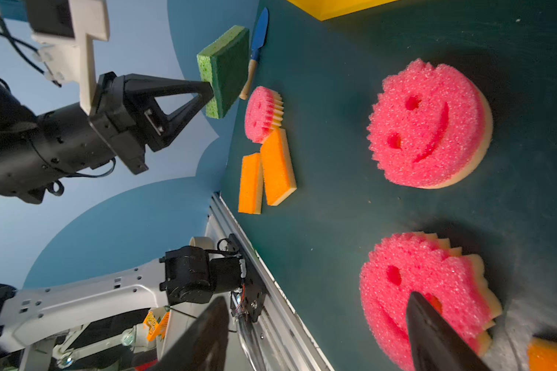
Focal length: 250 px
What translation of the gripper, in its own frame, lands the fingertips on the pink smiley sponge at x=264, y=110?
8.5 cm left; 3.8 cm down; 39.9 cm forward.
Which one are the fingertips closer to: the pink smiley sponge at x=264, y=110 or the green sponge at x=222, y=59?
The green sponge.
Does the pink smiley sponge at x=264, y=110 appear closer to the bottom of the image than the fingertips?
No.
